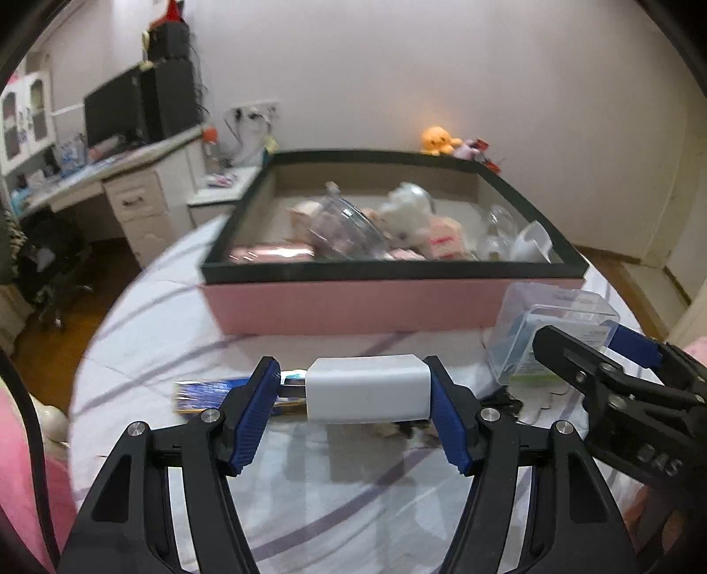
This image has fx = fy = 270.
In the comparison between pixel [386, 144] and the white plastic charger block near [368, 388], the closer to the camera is the white plastic charger block near [368, 388].
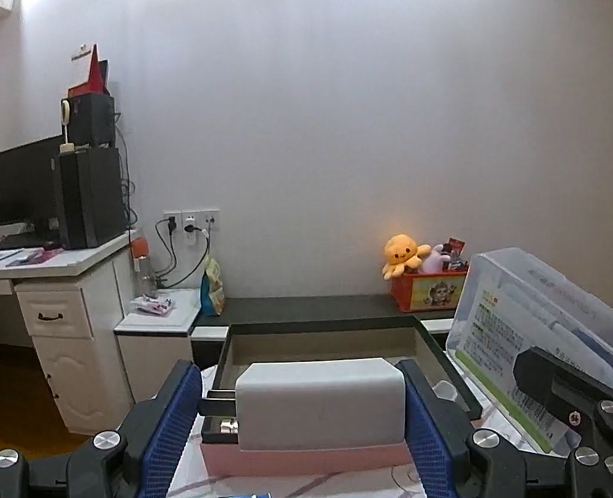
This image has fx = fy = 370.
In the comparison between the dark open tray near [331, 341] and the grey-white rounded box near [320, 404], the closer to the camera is the grey-white rounded box.
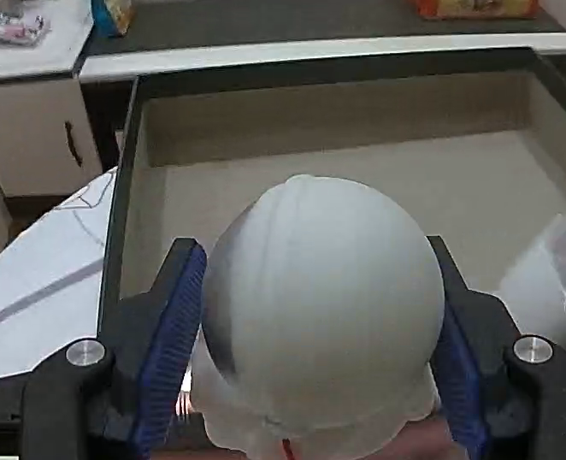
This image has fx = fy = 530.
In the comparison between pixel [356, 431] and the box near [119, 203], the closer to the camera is pixel [356, 431].
